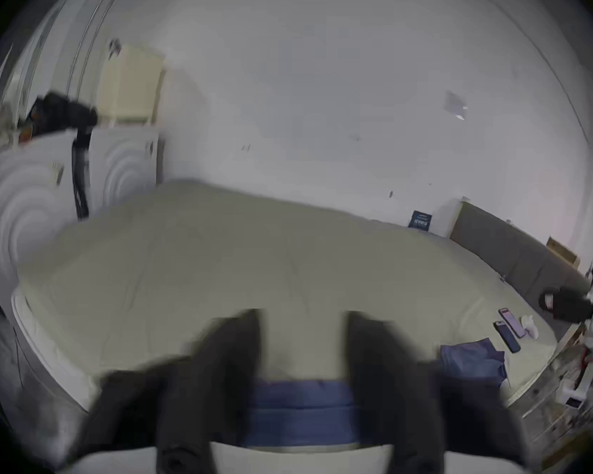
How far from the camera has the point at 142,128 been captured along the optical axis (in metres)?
0.808

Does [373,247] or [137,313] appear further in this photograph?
[373,247]

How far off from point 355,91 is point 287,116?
1.449 feet

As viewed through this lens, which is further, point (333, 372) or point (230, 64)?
point (230, 64)

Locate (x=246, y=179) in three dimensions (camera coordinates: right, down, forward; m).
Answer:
(-0.315, -0.363, 1.212)

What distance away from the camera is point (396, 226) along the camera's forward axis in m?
1.185

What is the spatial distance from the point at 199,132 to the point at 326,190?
2.996ft

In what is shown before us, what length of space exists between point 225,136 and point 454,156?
1.575 m

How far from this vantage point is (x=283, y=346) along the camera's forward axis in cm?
33.9

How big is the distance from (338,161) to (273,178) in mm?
411

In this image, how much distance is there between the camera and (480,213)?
0.943 m

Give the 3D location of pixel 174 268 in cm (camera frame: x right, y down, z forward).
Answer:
(-31.1, 8.2, 44.9)

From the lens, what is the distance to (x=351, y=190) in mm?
1222

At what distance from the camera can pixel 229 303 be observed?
0.404m

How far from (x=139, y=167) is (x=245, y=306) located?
1.090 metres

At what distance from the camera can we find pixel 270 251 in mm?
625

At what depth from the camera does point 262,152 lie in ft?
3.747

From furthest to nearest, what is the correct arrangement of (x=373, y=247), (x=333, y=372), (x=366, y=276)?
(x=373, y=247), (x=366, y=276), (x=333, y=372)

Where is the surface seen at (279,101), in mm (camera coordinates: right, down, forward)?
(-105, -795, 1003)

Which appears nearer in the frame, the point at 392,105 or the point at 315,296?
the point at 315,296

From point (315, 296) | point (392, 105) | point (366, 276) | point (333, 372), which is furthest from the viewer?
point (392, 105)

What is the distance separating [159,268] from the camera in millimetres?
435

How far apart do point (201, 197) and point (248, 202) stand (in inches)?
9.59
